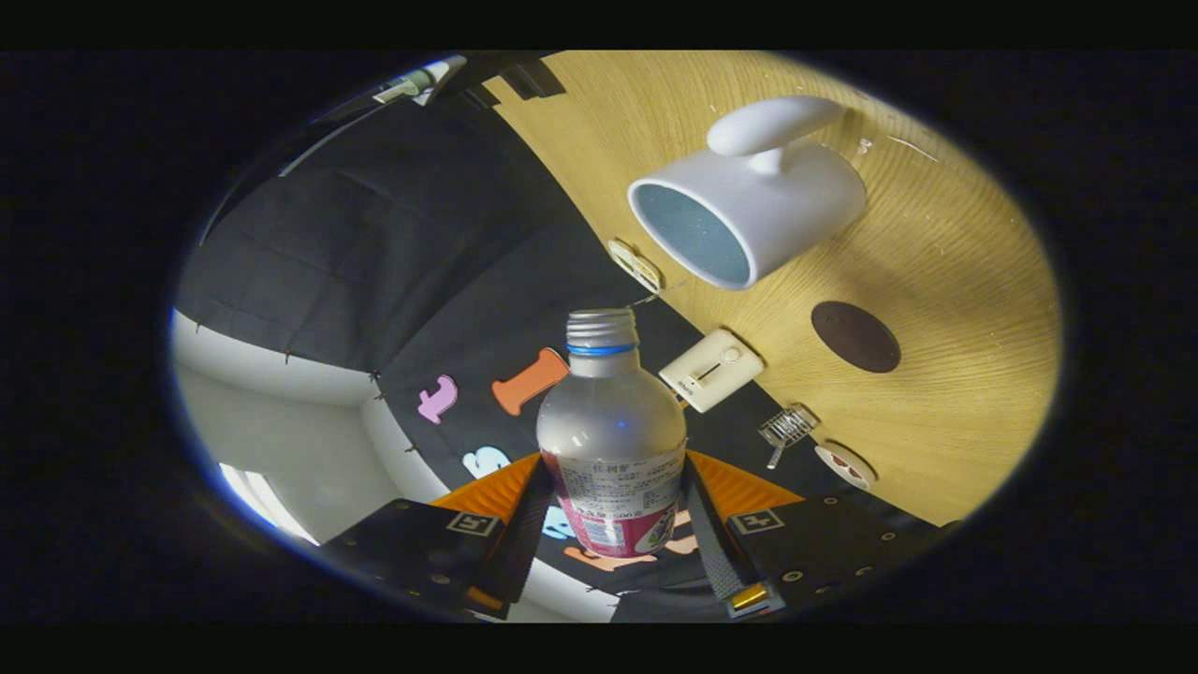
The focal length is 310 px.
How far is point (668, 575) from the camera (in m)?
0.677
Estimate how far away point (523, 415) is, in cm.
78.8
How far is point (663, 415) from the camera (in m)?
0.107
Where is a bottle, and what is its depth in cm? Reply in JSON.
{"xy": [609, 419], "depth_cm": 10.1}
